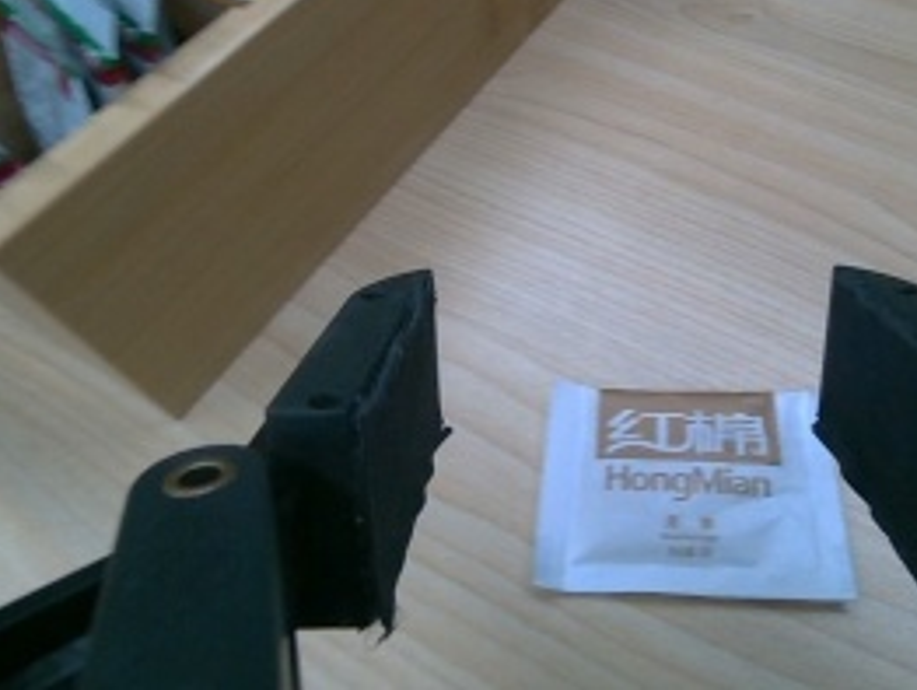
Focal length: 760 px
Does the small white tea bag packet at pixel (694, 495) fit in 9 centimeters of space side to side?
Yes.
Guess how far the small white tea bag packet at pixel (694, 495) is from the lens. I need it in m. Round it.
Close to 0.18 meters.
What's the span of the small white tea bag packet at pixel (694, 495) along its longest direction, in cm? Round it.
Roughly 7 centimeters at its longest.
